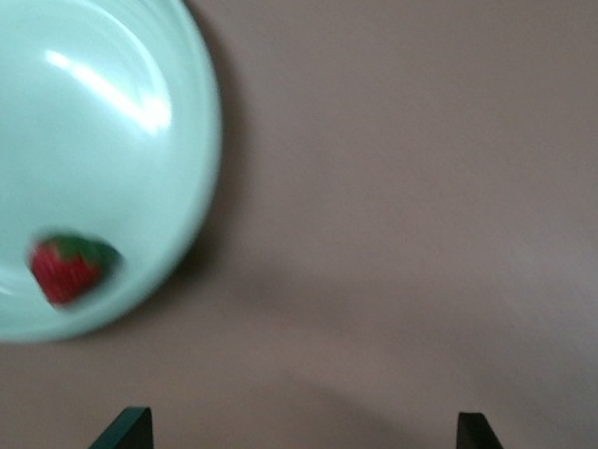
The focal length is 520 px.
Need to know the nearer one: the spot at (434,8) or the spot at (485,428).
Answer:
the spot at (485,428)
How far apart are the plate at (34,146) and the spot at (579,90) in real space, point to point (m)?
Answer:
0.27 meters
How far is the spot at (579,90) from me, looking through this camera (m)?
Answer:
0.24 meters
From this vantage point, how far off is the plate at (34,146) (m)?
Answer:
0.27 meters
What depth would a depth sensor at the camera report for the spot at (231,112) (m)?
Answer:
0.26 meters
